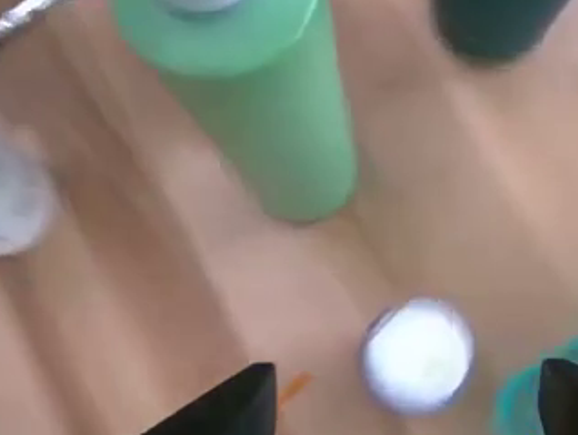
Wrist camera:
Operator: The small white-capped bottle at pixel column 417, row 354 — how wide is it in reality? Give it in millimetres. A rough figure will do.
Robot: 30mm
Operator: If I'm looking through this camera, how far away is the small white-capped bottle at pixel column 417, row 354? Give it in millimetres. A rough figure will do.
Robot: 153mm
